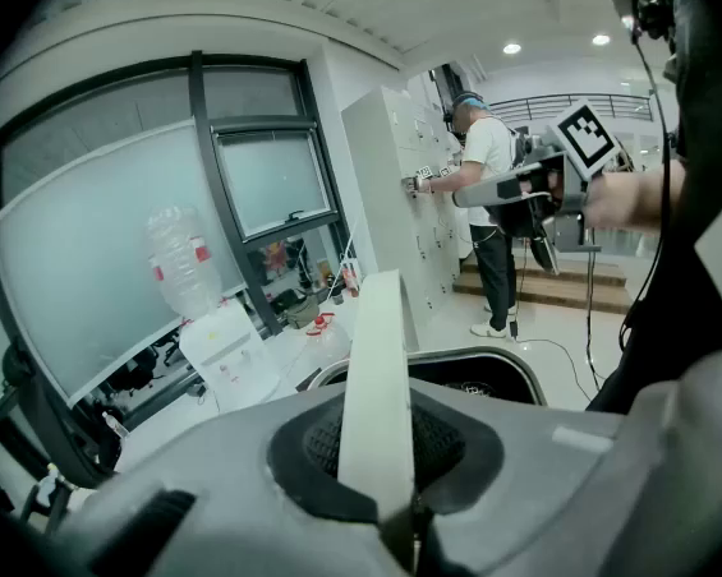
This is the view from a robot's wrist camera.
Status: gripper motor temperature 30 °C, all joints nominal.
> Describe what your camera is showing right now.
My gripper is holding a long, pale bar in an indoor room with windows, a water bottle on a dispenser, tall lockers, and a person working at them.
> What is the distance between the camera and the handle near (375,383) (millimetres)?
Roughly 76 millimetres
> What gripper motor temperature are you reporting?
My gripper motor temperature is 30 °C.
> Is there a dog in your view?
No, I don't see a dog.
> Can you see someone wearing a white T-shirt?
Yes, a person in a white T-shirt is standing in the room.
